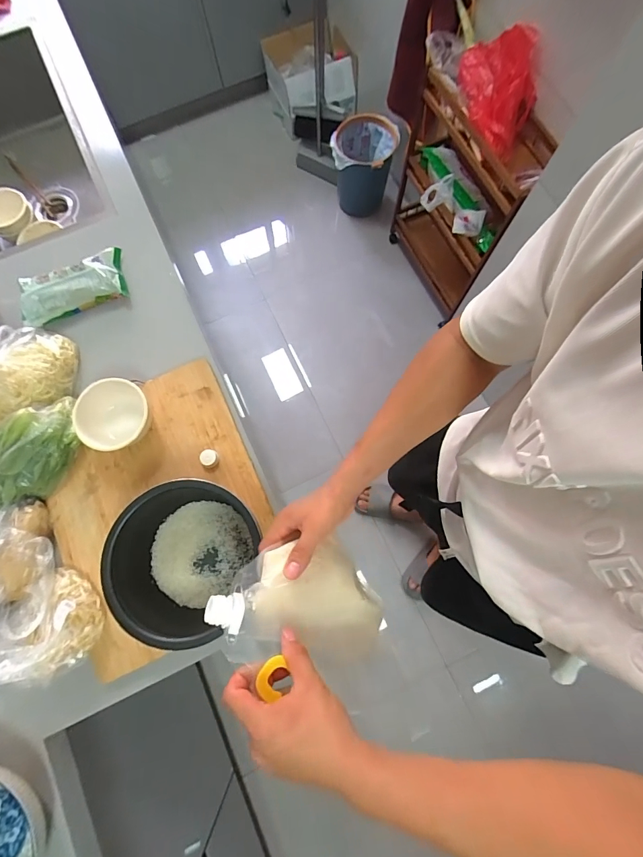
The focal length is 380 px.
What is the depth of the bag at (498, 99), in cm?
100.4
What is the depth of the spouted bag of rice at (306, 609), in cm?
45.5
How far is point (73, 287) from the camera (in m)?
0.740
